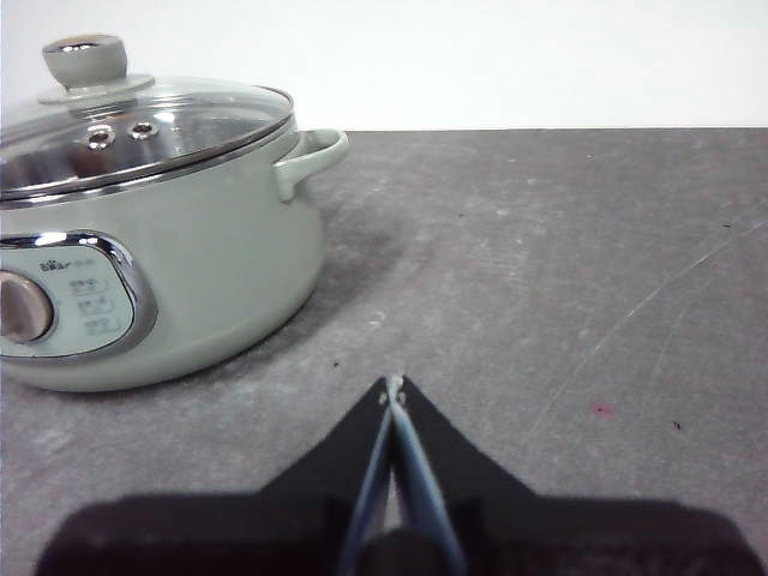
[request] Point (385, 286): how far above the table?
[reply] 0.0 centimetres
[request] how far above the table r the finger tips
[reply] 12.8 centimetres
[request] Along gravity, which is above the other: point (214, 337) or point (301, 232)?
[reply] point (301, 232)
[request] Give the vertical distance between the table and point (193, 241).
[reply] 9.8 centimetres
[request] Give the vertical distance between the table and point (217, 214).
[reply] 10.8 centimetres
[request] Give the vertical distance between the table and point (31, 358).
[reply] 5.6 centimetres
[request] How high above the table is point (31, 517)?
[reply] 0.0 centimetres
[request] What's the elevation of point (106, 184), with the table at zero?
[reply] 13.8 centimetres
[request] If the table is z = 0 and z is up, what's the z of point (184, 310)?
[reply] 6.2 centimetres
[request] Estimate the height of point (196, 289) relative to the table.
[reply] 7.2 centimetres
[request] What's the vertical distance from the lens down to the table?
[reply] 22.0 centimetres
